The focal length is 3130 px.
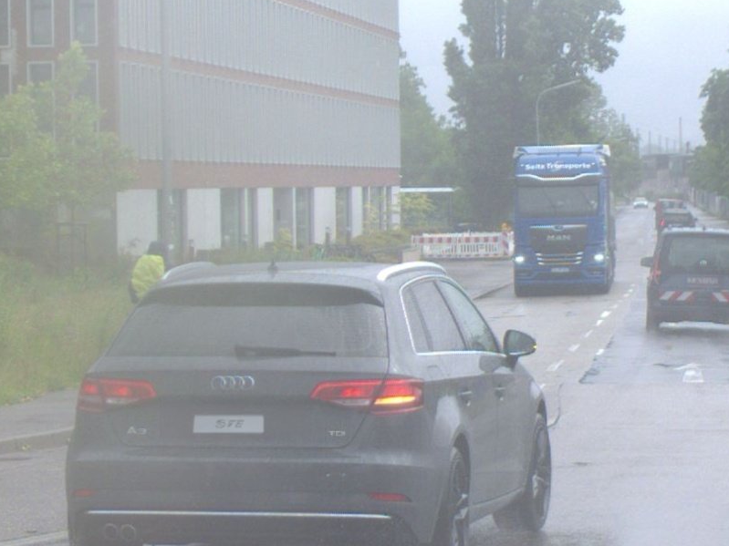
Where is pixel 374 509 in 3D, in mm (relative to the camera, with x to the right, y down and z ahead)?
(42, 972, 12894)

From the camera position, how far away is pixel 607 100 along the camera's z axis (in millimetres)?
8823

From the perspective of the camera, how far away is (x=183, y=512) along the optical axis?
42.5 ft

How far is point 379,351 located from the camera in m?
13.0

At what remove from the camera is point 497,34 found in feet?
28.9

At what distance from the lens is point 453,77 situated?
883cm

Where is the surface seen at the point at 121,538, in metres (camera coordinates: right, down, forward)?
(-1.02, 1.11, 13.12)

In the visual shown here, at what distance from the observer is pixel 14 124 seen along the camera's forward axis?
66589 mm

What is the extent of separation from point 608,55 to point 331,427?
448 cm

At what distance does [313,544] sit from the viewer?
13049 mm

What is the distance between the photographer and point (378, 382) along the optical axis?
13.1 metres

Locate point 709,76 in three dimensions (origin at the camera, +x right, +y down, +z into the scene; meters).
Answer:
(0.96, -0.54, 8.77)

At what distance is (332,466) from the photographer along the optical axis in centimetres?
1286
